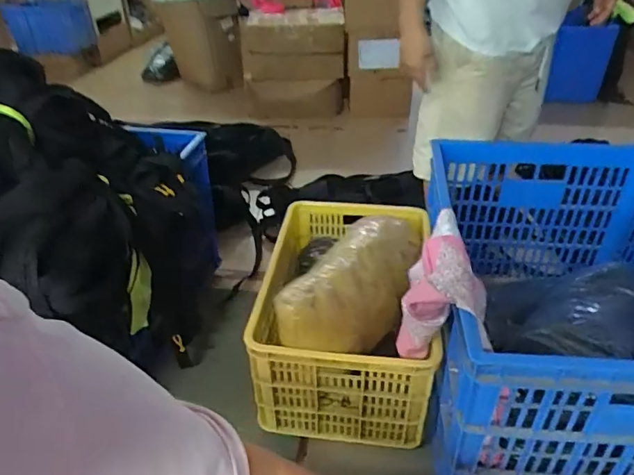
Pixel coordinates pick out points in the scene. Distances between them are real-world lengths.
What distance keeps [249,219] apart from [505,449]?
4.208 feet

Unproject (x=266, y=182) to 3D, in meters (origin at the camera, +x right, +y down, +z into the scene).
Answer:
(-0.225, -0.244, 2.161)

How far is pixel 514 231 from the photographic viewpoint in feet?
5.202

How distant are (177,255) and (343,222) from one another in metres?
0.527

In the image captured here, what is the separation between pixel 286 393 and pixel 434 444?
0.359 m

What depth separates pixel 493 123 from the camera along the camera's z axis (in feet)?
5.080

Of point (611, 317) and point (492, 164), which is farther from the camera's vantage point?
point (492, 164)

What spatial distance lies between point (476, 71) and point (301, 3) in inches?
65.06

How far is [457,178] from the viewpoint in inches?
58.06

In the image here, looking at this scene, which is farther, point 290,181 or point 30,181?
point 290,181

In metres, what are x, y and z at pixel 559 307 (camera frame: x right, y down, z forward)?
(0.548, 0.159, 1.091)

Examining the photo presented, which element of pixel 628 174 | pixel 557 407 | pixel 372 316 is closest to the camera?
pixel 557 407

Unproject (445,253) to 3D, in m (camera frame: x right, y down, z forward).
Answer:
(0.261, 0.032, 0.977)

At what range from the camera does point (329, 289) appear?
1.053 metres

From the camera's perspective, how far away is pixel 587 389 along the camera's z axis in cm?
78.4

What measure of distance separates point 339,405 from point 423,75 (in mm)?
869

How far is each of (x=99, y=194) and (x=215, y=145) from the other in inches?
55.89

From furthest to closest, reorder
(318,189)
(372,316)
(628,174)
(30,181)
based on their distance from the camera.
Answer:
1. (318,189)
2. (628,174)
3. (372,316)
4. (30,181)

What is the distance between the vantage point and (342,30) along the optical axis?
247.7 centimetres

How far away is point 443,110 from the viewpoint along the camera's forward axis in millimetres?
1451

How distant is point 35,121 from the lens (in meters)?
0.949

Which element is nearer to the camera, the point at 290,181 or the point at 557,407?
the point at 557,407

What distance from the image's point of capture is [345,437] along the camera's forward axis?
1.173m
